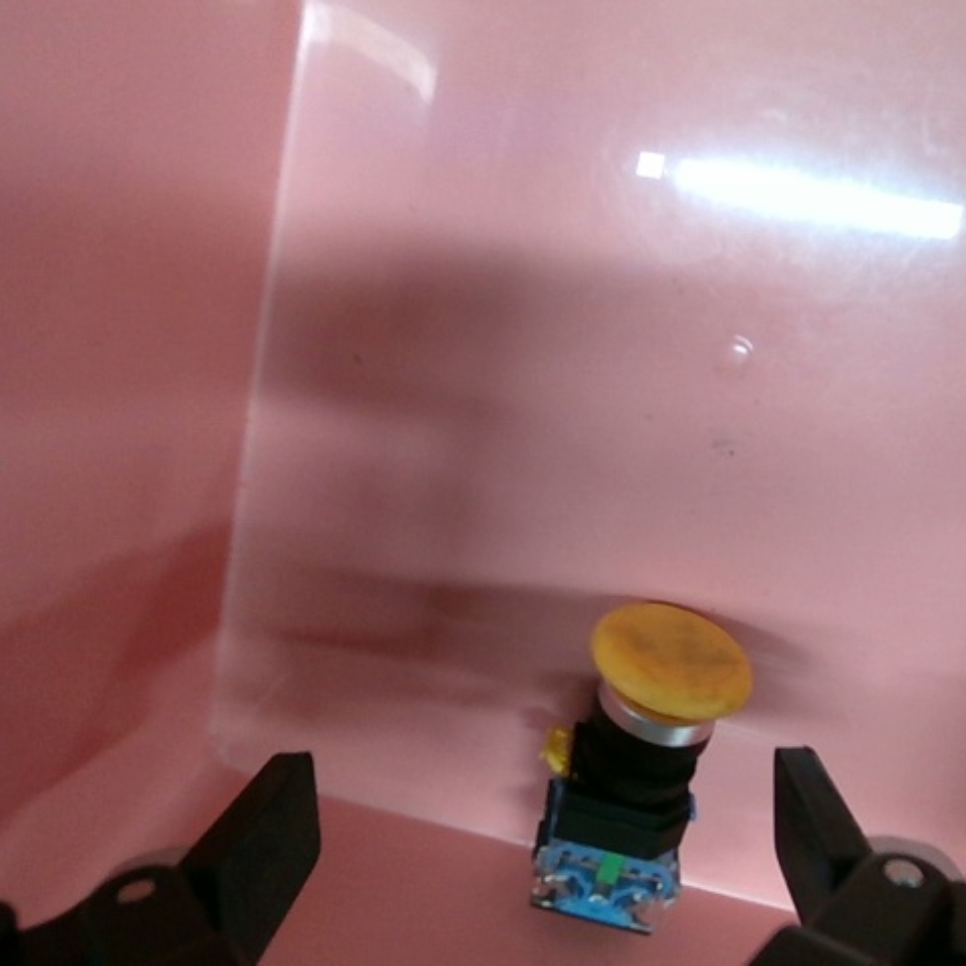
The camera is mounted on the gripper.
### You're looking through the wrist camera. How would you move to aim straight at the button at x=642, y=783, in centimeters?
Getting the TCP in line with the button at x=642, y=783 takes 2.1 cm to the right and 1.1 cm down.

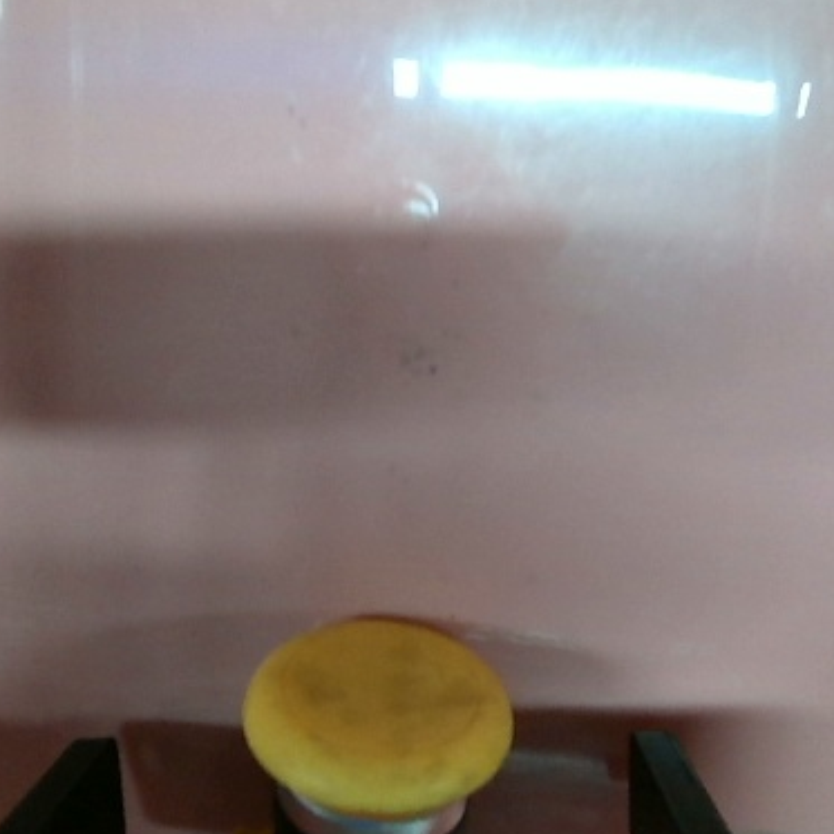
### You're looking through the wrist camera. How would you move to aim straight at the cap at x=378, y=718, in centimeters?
Getting the TCP in line with the cap at x=378, y=718 takes 0.3 cm to the right and 2.6 cm up.

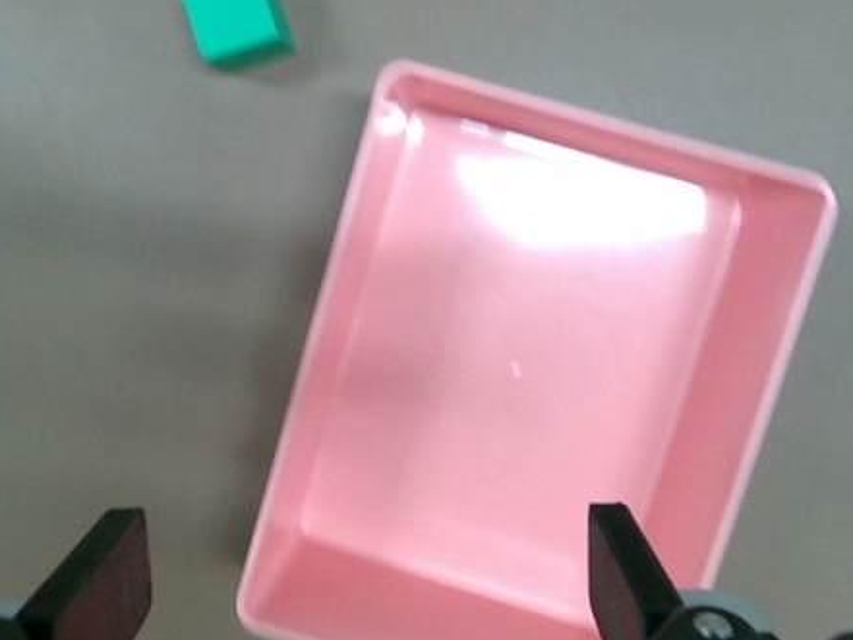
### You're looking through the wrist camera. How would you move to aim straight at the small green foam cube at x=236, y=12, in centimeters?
Getting the TCP in line with the small green foam cube at x=236, y=12 takes 9.4 cm to the left and 16.4 cm up.

